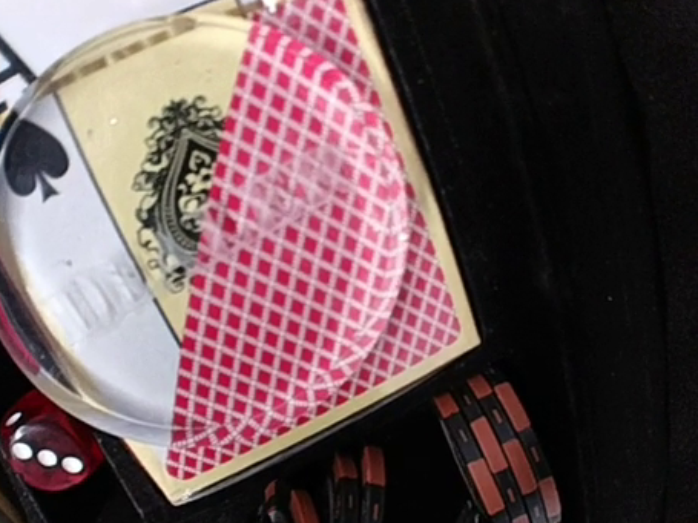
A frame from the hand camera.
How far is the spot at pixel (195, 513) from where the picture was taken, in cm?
9.6 cm
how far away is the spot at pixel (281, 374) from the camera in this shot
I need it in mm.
81 mm
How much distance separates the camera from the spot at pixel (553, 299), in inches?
3.3 in
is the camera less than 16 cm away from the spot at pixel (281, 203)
yep
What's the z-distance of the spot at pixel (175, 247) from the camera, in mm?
71 mm
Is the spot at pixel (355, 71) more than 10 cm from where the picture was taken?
nope
